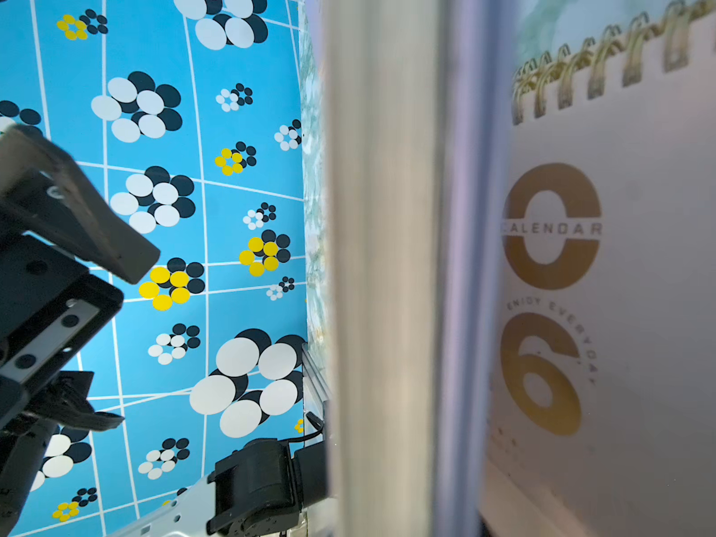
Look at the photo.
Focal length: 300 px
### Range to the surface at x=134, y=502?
approx. 24.5 in

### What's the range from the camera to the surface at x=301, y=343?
approx. 27.2 in

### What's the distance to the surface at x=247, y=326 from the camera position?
approx. 25.4 in

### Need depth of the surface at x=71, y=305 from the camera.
approx. 6.6 in

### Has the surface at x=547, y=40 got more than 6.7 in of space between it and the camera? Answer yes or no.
no

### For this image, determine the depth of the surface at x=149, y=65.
approx. 21.2 in

